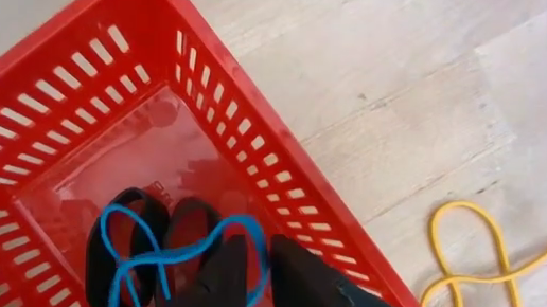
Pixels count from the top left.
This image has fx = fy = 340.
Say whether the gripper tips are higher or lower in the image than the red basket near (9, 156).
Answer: lower
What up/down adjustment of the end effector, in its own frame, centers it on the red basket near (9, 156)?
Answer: up 1.0 in
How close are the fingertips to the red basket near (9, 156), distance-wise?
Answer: roughly 3.8 in
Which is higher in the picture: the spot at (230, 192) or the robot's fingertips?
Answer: the spot at (230, 192)
